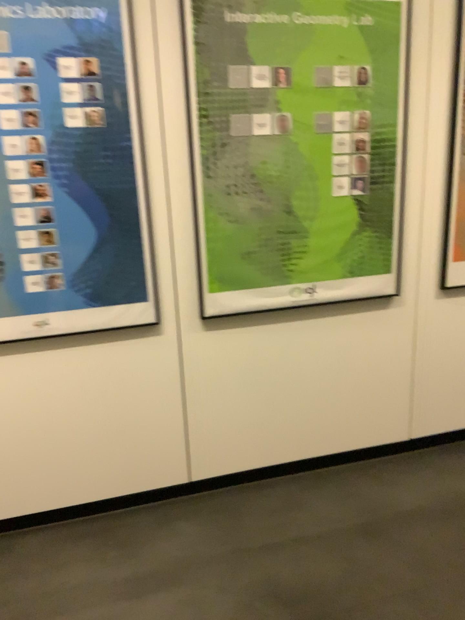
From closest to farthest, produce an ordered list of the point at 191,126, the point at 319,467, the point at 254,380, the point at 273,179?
the point at 191,126 → the point at 273,179 → the point at 254,380 → the point at 319,467

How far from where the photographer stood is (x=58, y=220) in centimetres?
190

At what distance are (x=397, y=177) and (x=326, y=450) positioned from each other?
4.33 ft

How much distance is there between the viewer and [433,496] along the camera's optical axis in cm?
229

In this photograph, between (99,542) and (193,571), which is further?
(99,542)

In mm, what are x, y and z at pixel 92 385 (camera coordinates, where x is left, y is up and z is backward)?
(570, -335, -2119)

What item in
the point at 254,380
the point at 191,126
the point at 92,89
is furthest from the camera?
the point at 254,380

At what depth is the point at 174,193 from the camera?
2018 mm

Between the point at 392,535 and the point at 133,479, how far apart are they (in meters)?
1.10

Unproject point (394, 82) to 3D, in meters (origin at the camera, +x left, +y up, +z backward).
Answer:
(-0.67, 0.90, -2.12)

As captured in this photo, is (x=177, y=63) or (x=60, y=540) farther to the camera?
(x=60, y=540)

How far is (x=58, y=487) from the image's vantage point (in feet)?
7.19

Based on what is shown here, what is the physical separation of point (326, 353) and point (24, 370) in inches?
51.2

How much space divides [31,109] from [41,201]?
0.31 meters

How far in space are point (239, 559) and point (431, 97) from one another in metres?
2.03

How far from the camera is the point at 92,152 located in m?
1.87

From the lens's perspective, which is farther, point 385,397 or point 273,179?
point 385,397

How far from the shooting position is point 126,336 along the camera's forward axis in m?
2.11

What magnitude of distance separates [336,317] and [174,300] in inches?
29.5

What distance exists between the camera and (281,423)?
2.41 metres

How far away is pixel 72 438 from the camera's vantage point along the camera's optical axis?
2154 mm

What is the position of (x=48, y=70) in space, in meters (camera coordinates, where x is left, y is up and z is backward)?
(0.63, 0.80, -1.77)

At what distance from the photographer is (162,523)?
2.18 metres
